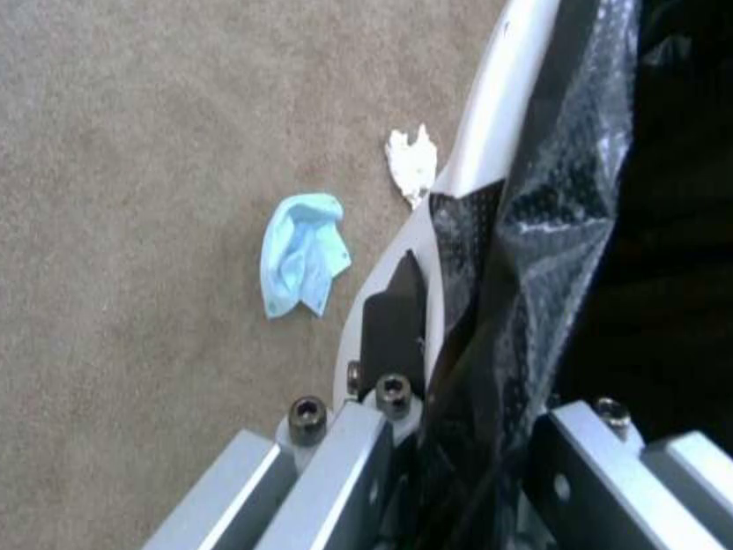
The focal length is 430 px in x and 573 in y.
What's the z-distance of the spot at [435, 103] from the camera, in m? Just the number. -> 0.657
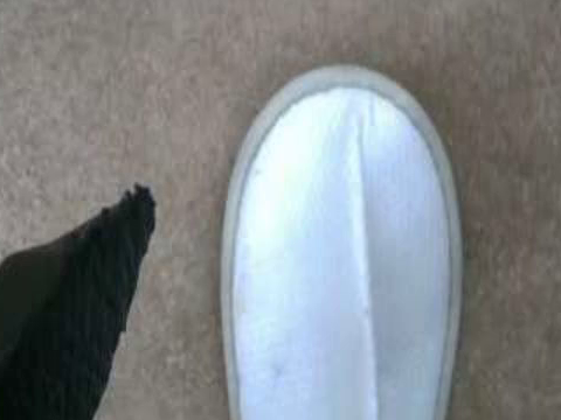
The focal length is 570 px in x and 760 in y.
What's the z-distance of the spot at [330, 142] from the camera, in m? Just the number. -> 0.247
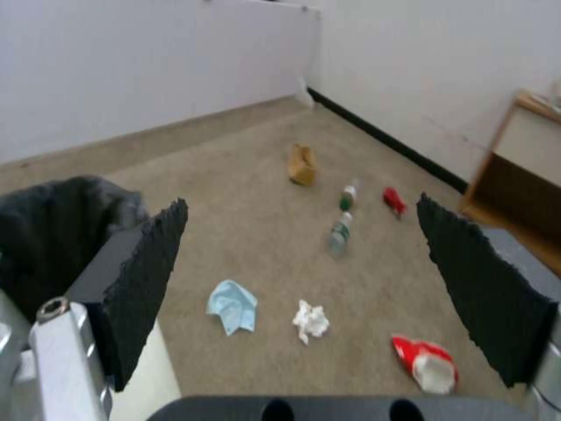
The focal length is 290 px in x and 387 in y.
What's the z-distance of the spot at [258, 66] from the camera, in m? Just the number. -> 1.521
